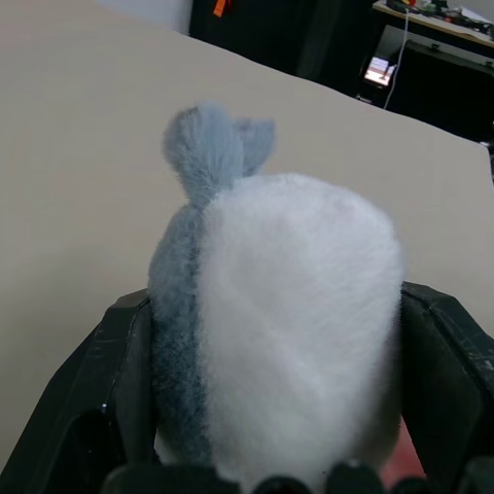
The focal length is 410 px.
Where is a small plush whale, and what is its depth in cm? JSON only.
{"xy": [277, 272], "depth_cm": 7.5}
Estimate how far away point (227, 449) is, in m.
0.075
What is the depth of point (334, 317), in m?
0.075
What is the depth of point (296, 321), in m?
0.073
